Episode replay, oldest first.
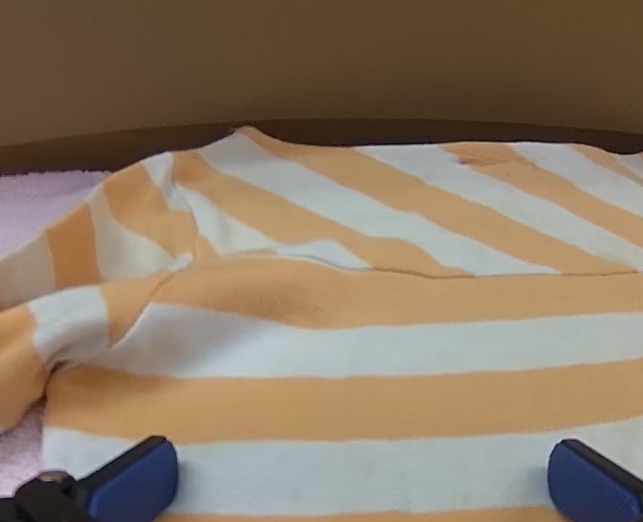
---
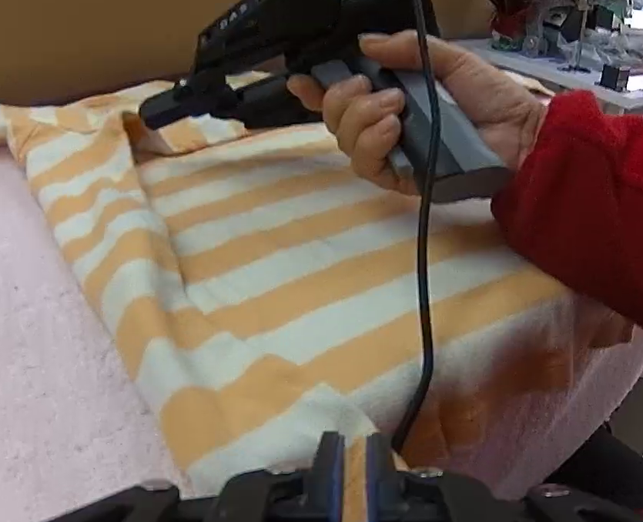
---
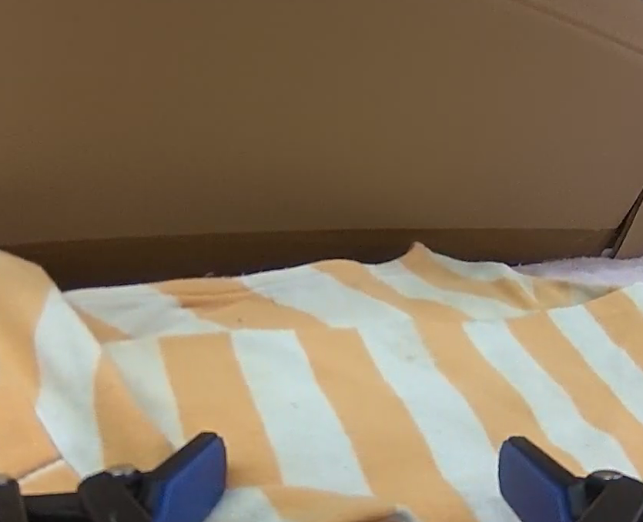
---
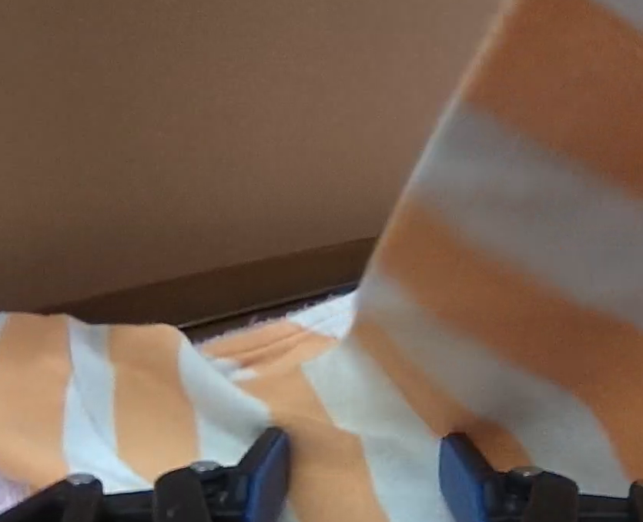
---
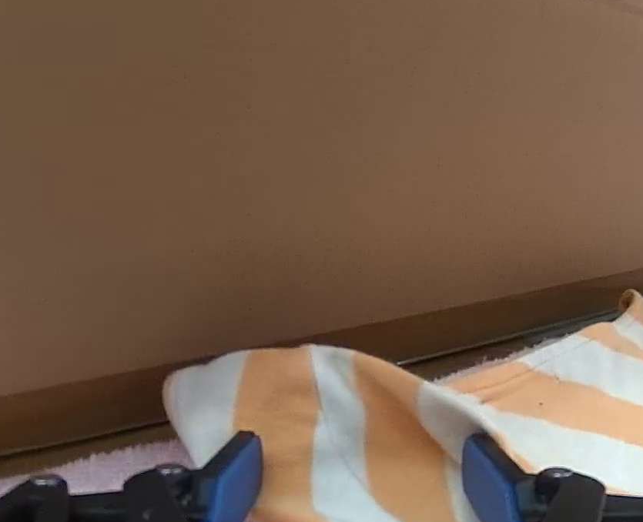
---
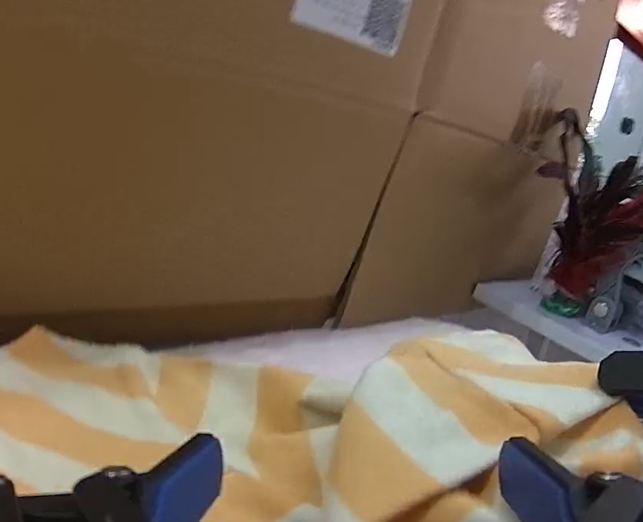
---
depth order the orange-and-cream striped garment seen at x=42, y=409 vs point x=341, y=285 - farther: Point x=341, y=285
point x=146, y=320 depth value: 313 mm
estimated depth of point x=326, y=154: 339 mm
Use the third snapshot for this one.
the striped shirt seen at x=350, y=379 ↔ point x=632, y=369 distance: 135 mm
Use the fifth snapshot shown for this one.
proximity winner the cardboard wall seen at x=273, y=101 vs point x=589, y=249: The cardboard wall seen at x=273, y=101
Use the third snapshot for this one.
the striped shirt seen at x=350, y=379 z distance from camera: 176 mm
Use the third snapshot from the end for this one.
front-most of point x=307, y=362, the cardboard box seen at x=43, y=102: The cardboard box seen at x=43, y=102
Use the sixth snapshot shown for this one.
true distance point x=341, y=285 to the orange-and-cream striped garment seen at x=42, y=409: 235 mm
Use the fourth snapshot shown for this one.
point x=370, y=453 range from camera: 148 mm
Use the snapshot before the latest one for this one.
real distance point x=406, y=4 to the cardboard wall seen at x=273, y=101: 48 mm
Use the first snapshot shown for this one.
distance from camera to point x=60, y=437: 149 mm
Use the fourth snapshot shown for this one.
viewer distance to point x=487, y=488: 102 mm
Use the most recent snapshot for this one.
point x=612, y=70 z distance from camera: 637 mm
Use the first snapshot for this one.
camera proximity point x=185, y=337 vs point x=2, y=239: Point x=185, y=337
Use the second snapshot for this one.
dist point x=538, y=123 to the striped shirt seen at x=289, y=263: 151 mm
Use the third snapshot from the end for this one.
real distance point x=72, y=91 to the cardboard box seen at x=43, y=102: 9 mm
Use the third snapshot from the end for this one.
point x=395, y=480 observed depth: 142 mm
